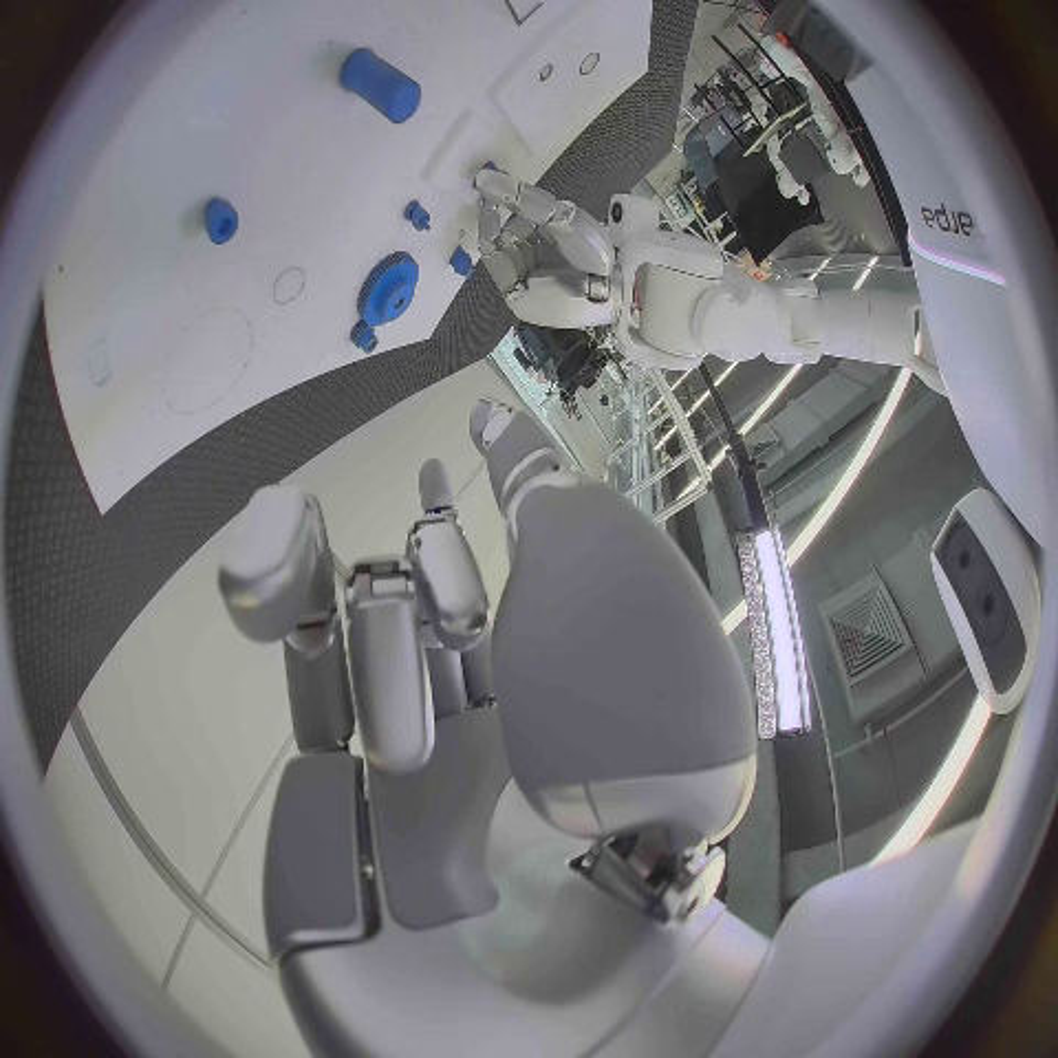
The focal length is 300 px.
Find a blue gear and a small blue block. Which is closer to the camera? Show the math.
Blue gear: pixel (386, 292), depth ≈ 21.1 cm
Small blue block: pixel (461, 263), depth ≈ 27.2 cm
Compare the depths: 21.1 < 27.2
Closer: blue gear
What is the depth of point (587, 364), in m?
2.04
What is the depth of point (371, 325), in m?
0.23
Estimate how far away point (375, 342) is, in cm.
24.6
